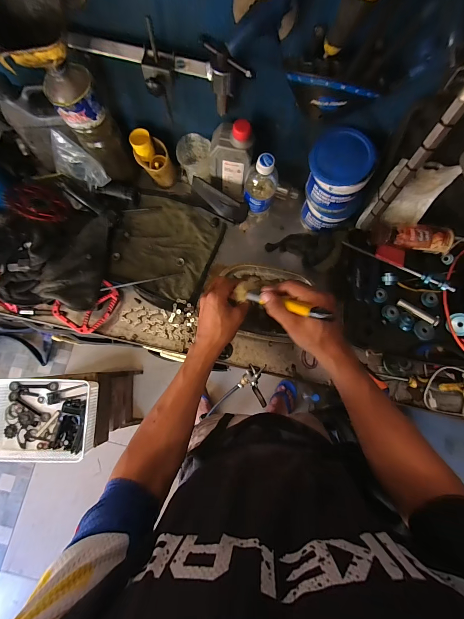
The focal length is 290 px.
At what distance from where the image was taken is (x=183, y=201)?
65.1 centimetres

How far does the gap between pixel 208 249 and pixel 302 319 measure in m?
0.31

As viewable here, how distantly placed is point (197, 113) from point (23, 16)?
0.26 m

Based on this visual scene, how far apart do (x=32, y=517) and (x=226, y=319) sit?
151.6 centimetres

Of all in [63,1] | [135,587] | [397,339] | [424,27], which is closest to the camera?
[135,587]

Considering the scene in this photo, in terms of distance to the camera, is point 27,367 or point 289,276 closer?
point 289,276

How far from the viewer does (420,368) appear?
23.15 inches

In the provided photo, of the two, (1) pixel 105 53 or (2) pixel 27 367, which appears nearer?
(1) pixel 105 53

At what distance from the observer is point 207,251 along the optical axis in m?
0.63

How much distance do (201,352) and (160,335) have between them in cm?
16.3

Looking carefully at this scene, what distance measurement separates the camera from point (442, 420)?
0.77 m

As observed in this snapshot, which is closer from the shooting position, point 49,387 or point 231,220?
point 231,220

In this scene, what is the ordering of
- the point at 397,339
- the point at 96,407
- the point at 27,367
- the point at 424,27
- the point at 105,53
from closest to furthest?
1. the point at 424,27
2. the point at 105,53
3. the point at 397,339
4. the point at 96,407
5. the point at 27,367

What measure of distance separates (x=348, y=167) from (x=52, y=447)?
1.14 meters

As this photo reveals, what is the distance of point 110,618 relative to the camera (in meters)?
0.19

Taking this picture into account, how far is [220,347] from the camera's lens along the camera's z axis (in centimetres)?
46.5

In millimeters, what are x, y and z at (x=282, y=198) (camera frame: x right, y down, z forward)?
(114, -252, 651)

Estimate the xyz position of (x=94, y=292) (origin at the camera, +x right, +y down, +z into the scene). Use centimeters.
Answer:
(-27.1, -3.3, 56.1)

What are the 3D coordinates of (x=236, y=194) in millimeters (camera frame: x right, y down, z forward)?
(9, -254, 630)

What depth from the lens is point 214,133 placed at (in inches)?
20.73

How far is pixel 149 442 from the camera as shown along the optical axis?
391 millimetres

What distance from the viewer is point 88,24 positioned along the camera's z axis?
395 millimetres

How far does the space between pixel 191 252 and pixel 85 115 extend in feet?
0.95
